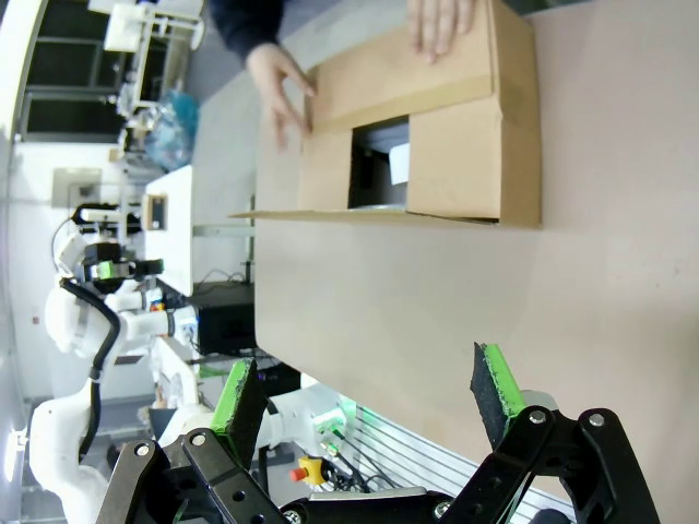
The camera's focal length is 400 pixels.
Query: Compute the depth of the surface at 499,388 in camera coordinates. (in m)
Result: Around 0.11 meters
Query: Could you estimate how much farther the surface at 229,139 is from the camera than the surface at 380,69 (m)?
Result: Around 2.68 meters
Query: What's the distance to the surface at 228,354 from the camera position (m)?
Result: Around 2.03 meters
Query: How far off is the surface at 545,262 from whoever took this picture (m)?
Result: Around 0.42 meters
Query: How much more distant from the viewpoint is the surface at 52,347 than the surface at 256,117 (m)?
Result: Around 1.27 meters
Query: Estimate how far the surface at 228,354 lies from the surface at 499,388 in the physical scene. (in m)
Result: Around 2.08 meters
